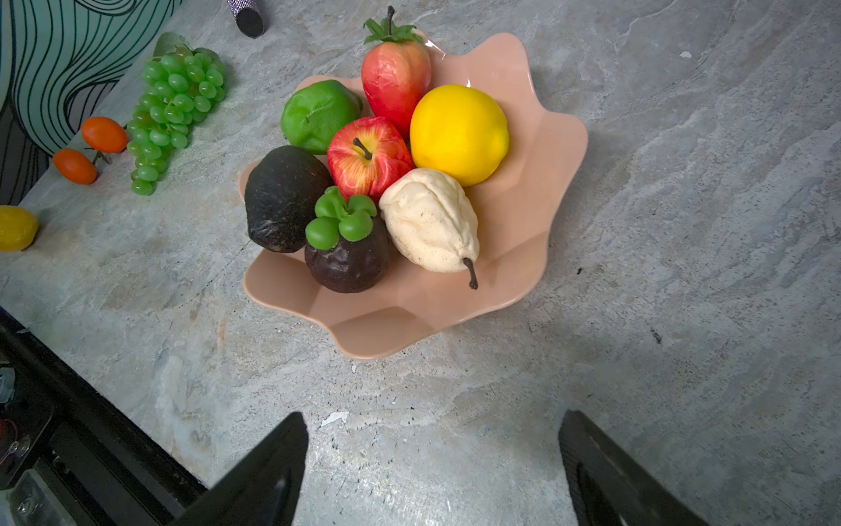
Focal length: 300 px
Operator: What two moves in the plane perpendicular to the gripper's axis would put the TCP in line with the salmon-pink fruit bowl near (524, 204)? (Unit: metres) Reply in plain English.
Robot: The alignment correction needed for the salmon-pink fruit bowl near (524, 204) in gripper coordinates is 0.067 metres to the right and 0.026 metres up.
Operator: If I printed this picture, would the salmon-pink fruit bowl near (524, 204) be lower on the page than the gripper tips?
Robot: No.
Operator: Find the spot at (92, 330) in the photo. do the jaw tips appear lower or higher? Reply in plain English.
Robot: The jaw tips are lower in the photo.
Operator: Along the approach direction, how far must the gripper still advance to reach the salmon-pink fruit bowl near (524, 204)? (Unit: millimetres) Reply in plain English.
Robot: The forward offset of the salmon-pink fruit bowl near (524, 204) from the gripper's fingertips along the gripper's axis is 140 millimetres.
